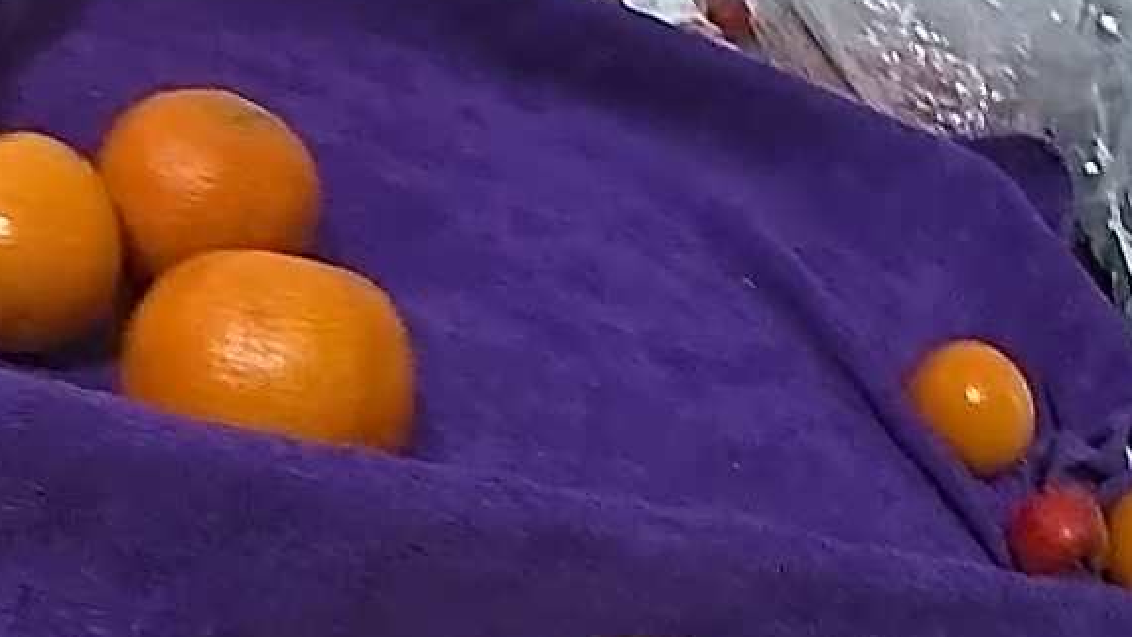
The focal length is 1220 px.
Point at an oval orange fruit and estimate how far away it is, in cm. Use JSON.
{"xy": [971, 391], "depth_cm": 28.6}
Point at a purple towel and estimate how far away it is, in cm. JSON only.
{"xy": [665, 267], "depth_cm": 30.5}
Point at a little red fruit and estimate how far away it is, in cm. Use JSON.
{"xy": [1060, 525], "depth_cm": 26.2}
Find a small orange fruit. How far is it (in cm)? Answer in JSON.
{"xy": [18, 213], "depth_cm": 16.6}
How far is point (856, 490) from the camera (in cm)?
27.2
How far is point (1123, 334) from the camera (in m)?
0.351
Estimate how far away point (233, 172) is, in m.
0.198
